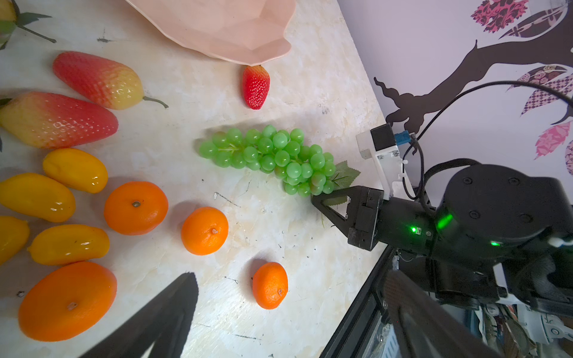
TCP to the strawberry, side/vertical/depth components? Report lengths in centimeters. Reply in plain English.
4.4 centimetres to the left, 6.2 centimetres up and 22.7 centimetres forward from the fingertips.
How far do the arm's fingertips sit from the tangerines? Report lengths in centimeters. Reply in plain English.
11.6 centimetres away.
